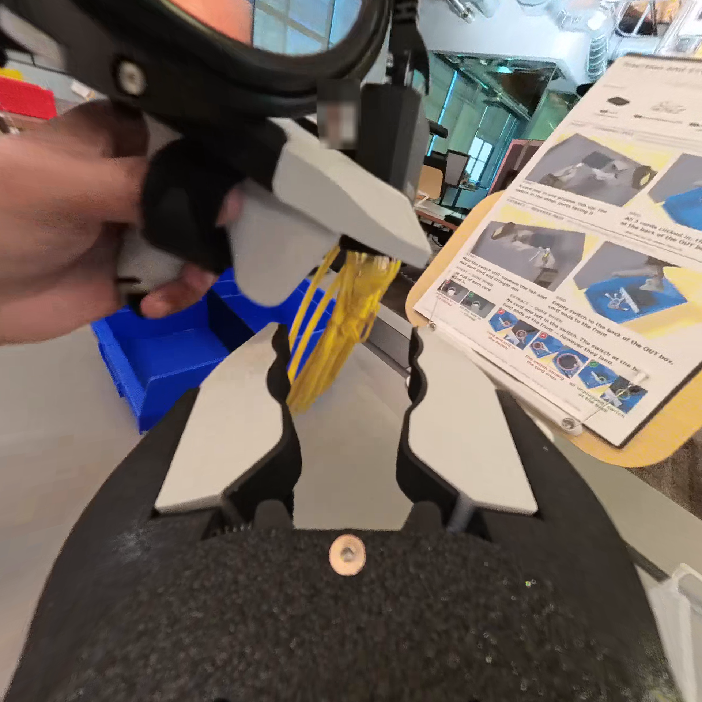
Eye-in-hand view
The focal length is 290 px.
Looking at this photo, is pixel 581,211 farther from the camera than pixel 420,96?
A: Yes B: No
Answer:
A: Yes
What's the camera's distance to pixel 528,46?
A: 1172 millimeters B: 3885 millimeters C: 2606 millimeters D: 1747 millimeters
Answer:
B: 3885 millimeters
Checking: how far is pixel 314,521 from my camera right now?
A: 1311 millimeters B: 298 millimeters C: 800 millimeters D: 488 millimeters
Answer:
B: 298 millimeters
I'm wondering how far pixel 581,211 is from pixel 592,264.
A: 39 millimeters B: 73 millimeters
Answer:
B: 73 millimeters
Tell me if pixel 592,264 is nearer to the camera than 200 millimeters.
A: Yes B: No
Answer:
B: No
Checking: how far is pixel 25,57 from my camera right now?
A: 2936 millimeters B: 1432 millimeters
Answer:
A: 2936 millimeters
